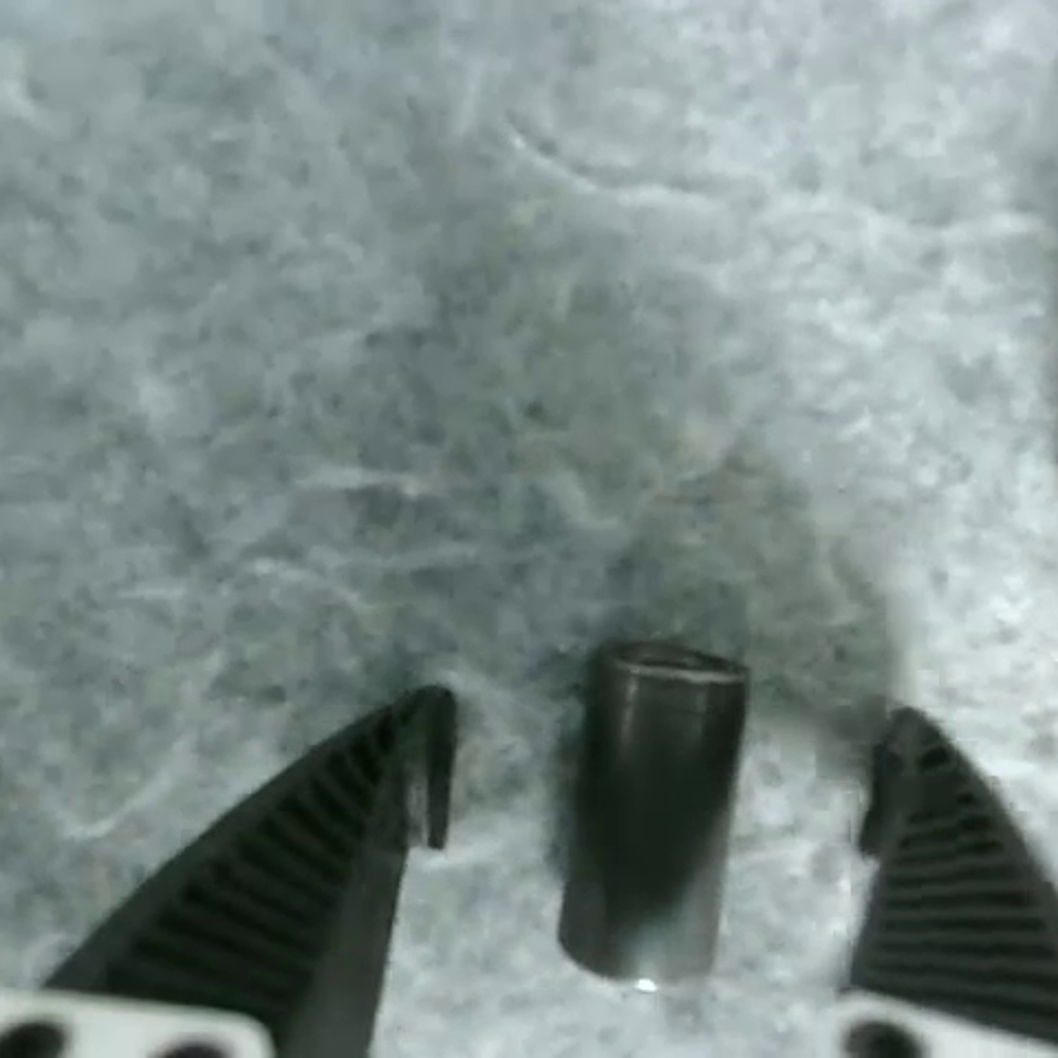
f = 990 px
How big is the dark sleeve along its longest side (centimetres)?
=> ~3.4 cm.
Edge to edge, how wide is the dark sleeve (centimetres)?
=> ~1.6 cm.
